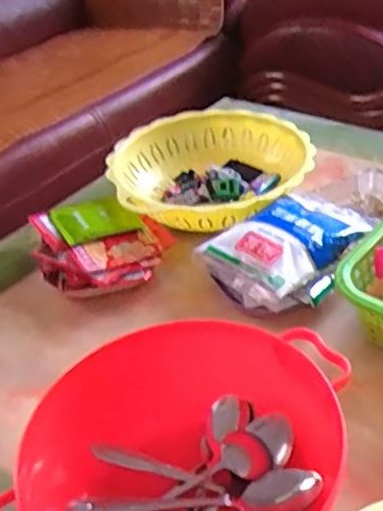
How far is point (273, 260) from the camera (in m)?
0.644
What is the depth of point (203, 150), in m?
0.768
